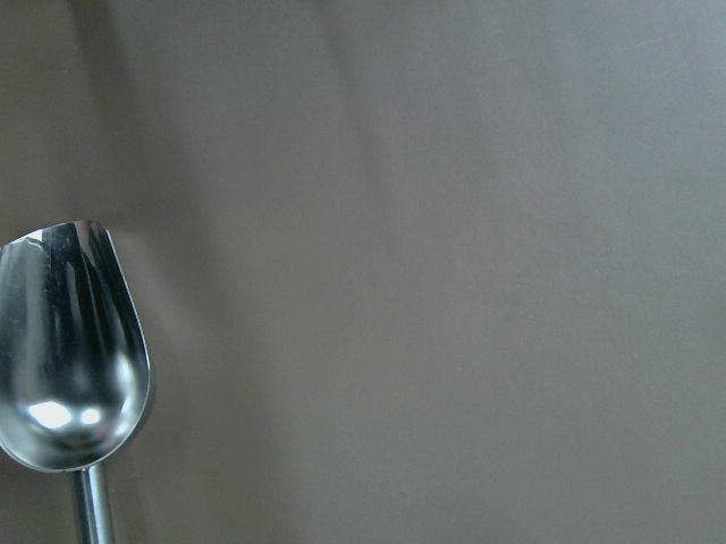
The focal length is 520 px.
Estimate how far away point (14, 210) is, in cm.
33.0
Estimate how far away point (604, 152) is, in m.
0.335
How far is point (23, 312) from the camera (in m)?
0.307
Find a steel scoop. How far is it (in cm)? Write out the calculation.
Position in the image: (70, 351)
Edges: (76, 222), (76, 521)
Apparent size = 521 - 222 = 299 px
True size ≈ 17.2 cm
Distance = focal length * true size / apparent size = 520 * 17.2 / 299 = 29.9 cm
